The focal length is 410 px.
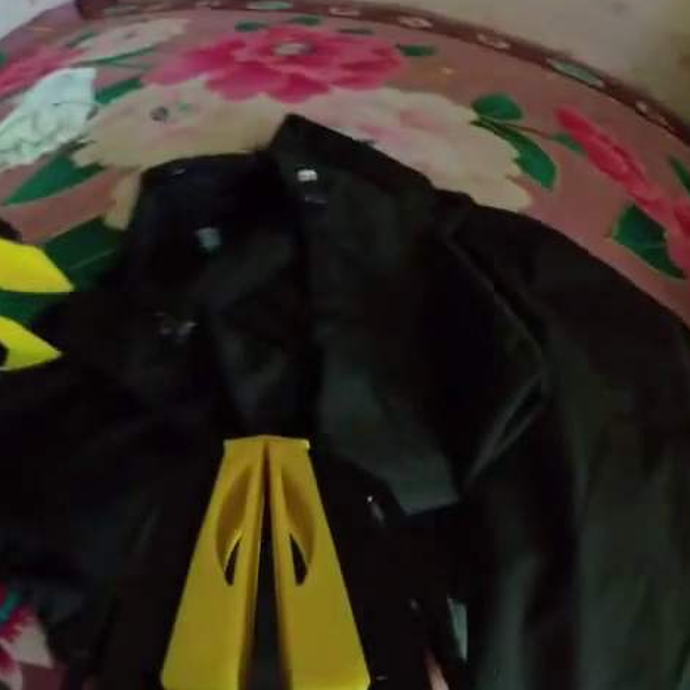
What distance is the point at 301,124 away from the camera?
1.730 feet

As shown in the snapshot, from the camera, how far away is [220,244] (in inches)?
14.91

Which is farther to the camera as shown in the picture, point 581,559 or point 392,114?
point 392,114

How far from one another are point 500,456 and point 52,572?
366mm

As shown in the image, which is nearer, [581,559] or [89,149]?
[581,559]

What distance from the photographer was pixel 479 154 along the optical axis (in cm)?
71.1

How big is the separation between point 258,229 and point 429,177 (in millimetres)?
364

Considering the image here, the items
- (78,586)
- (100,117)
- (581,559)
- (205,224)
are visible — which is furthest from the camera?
(100,117)

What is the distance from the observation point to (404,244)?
424 millimetres

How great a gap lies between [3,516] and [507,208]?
28.34 inches

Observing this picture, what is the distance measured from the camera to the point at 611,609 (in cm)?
26.7

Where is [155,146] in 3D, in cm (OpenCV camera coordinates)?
(-31.7, -37.5, 66.2)

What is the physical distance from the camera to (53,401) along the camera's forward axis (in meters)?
0.28

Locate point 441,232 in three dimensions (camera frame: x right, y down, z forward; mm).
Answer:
(100, -117, 424)

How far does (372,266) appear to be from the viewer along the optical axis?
40.3 centimetres

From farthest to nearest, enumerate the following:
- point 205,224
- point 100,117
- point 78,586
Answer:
1. point 100,117
2. point 205,224
3. point 78,586

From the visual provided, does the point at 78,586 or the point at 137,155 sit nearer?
the point at 78,586

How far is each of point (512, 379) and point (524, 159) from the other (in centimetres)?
59.0

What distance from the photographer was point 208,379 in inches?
12.07

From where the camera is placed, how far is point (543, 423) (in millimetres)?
348

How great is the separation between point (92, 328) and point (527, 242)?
509 mm

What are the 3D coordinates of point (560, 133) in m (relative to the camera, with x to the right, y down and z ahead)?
(0.504, -0.501, 0.852)

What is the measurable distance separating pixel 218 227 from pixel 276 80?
0.70 meters
